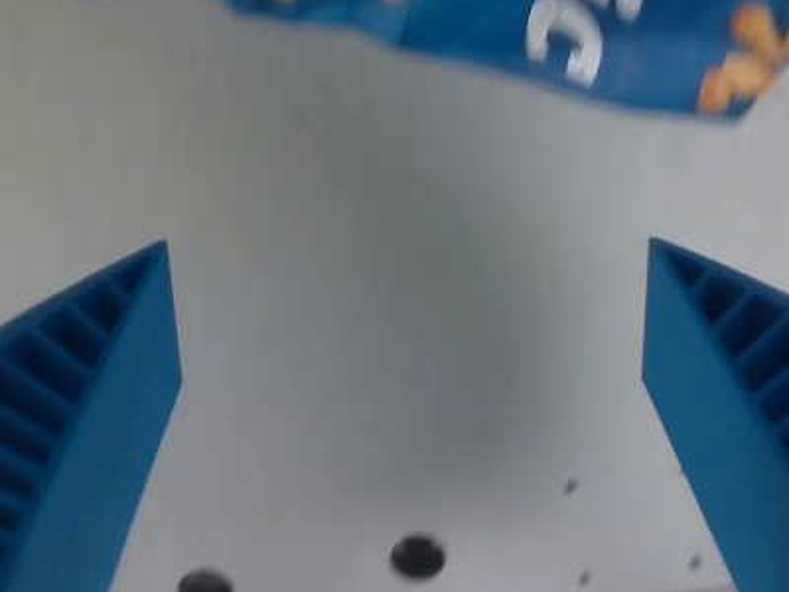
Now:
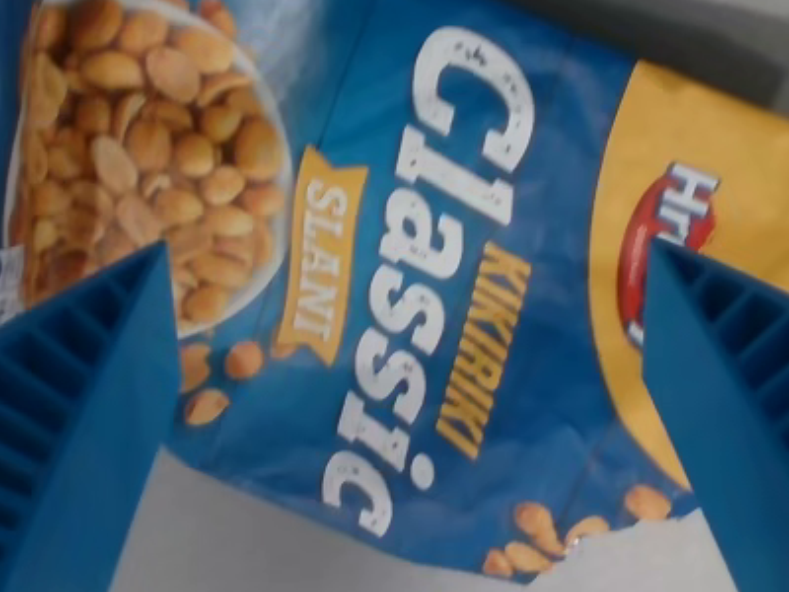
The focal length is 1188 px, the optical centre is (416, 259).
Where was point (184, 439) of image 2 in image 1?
[381, 14]
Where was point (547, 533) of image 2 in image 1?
[768, 35]
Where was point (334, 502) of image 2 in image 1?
[539, 54]
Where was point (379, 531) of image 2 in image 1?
[589, 77]
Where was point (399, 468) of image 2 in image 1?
[605, 0]
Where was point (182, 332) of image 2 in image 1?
out of view
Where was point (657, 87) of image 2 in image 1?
out of view
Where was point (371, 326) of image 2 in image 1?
out of view
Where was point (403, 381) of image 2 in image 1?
out of view
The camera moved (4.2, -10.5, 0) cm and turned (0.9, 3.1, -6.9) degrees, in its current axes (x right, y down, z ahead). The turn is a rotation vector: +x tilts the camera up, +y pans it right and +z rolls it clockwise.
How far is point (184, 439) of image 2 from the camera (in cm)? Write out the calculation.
Match in image 1: (381, 14)
Lens distortion: small
Without the rotation = (381, 14) rotated by (-0.9, -3.1, 6.9) degrees = (345, 27)
Parallax in y = 27 - 439 = -412 px
Pixels from centre = 27 - 259 = -232 px
Depth = (focal length * move down - pixels from centre * move ahead) / parallax = (1188 * (-10.5) - (-232) * 0) / (-412) = (-12474 - 0) / (-412) = -12474 / (-412) = 30.3 cm
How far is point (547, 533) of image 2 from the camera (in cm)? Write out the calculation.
Match in image 1: (768, 35)
Lens distortion: small
Without the rotation = (768, 35) rotated by (-0.9, -3.1, 6.9) degrees = (721, 97)
Parallax in y = 97 - 533 = -436 px
Pixels from centre = 97 - 259 = -162 px
Depth = (focal length * move down - pixels from centre * move ahead) / parallax = (1188 * (-10.5) - (-162) * 0) / (-436) = (-12474 - 0) / (-436) = -12474 / (-436) = 28.6 cm
